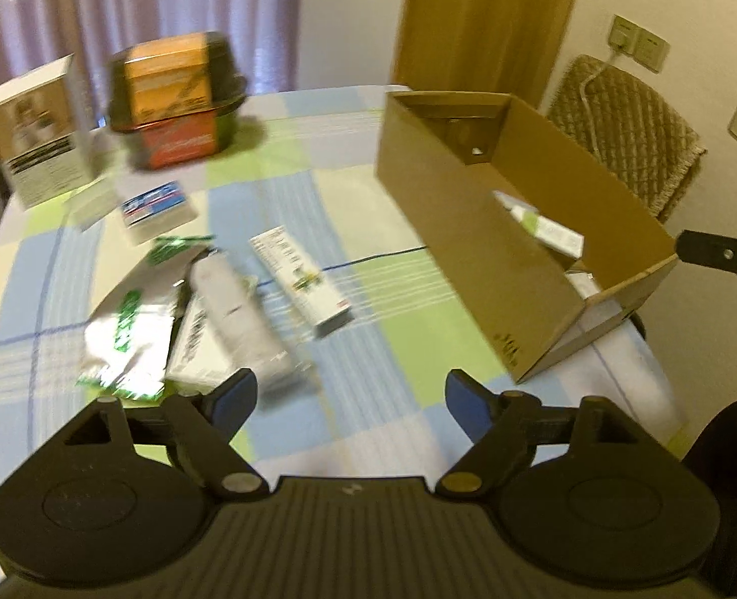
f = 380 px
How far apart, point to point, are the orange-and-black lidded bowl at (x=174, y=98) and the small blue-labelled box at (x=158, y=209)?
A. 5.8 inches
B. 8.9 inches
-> A
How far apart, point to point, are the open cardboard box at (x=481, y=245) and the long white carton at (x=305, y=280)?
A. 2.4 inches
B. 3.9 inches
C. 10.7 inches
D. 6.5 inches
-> D
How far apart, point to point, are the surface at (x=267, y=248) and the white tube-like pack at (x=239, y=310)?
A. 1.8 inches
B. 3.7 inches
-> B
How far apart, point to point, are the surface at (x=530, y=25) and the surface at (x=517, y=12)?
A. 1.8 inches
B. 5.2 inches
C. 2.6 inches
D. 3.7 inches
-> C
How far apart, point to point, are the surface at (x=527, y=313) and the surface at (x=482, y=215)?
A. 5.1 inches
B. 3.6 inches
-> B
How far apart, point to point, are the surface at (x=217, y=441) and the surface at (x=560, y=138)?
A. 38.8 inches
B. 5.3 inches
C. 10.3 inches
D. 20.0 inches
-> D
